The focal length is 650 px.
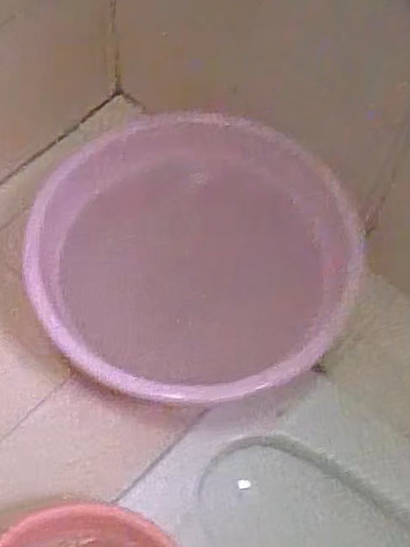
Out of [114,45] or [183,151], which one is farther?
[114,45]

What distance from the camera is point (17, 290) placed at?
110.4cm

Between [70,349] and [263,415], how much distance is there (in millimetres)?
313

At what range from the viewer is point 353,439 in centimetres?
97.8

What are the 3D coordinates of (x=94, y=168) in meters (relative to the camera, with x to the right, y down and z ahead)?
(-0.174, -0.164, 1.030)

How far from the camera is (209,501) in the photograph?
0.968 metres

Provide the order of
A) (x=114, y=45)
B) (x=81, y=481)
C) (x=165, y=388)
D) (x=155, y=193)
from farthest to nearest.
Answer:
(x=114, y=45) > (x=155, y=193) > (x=81, y=481) > (x=165, y=388)

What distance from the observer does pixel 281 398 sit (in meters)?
0.972

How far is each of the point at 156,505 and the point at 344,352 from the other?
0.367m

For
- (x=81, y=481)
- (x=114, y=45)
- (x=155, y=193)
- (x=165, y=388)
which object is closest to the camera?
(x=165, y=388)

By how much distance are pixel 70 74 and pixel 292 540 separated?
3.656 feet

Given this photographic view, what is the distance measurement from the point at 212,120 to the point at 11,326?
472 mm

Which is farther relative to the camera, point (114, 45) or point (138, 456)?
point (114, 45)

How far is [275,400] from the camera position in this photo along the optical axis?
0.972m

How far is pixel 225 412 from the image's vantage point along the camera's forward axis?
0.964 m

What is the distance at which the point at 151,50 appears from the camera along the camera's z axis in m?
1.363

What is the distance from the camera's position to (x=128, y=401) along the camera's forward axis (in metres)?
0.973

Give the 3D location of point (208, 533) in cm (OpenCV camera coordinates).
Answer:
(0.5, 39.4, 96.7)

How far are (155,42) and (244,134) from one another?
486mm

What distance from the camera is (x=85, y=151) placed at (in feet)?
3.340

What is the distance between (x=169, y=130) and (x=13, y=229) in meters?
0.333

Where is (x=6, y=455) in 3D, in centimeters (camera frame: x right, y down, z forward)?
(-29.7, 27.3, 94.2)
